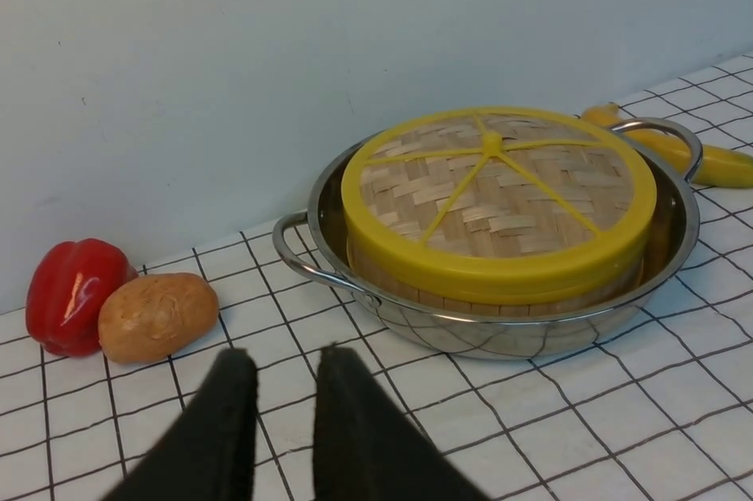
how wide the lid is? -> ~20.4 cm
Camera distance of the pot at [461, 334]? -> ~46.0 cm
